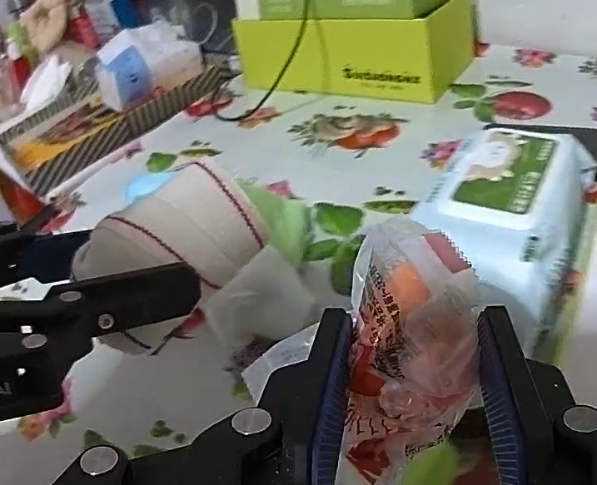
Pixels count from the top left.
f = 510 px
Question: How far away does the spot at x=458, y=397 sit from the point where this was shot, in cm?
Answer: 11.1

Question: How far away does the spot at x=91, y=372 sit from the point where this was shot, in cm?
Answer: 33.5

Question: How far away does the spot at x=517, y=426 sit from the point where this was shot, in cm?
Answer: 7.7

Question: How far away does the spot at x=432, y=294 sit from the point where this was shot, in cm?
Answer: 10.7

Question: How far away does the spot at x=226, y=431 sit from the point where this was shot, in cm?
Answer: 8.2

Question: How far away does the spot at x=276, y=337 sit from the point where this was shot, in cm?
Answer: 30.8

